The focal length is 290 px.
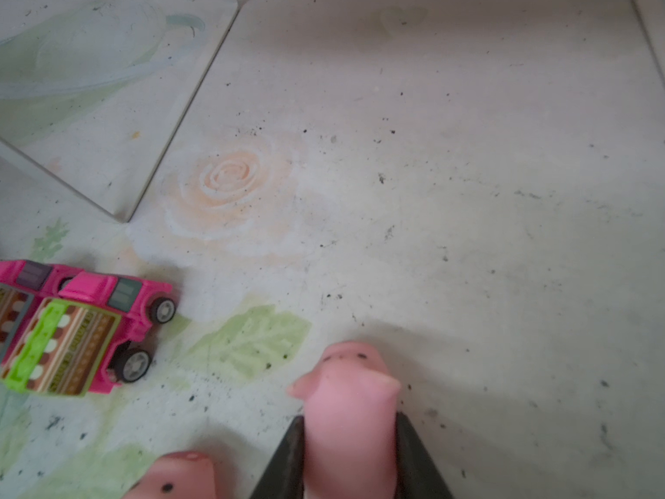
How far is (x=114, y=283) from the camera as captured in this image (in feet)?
0.400

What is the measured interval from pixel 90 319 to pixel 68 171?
14.5cm

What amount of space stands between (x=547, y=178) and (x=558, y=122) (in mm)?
34

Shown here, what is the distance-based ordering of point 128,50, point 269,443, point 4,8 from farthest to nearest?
point 4,8, point 128,50, point 269,443

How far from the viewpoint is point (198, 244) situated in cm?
15.6

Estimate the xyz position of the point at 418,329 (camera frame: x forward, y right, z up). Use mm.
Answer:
(113, 34, -30)

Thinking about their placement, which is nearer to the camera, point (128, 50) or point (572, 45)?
point (572, 45)

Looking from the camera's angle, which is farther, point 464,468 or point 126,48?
point 126,48

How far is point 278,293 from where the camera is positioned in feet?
0.437

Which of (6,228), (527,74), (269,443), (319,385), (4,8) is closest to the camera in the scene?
(319,385)

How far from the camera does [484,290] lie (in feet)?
0.373

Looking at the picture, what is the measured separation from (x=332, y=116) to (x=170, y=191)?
10.3cm

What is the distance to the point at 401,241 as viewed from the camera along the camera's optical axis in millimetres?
131

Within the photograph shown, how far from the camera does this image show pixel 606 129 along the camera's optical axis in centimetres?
13.5

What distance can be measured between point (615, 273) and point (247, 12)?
30.0 centimetres

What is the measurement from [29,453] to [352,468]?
5.66 inches

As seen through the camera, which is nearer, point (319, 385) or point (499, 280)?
point (319, 385)

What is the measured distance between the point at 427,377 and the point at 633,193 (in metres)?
0.116

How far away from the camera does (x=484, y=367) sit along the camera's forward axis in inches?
4.00

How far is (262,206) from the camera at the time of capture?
0.517 ft

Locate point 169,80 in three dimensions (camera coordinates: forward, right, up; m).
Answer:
(0.231, -0.120, 0.117)

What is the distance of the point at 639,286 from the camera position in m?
0.102

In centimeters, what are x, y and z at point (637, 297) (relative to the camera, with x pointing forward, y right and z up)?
(10.1, 11.3, -1.7)
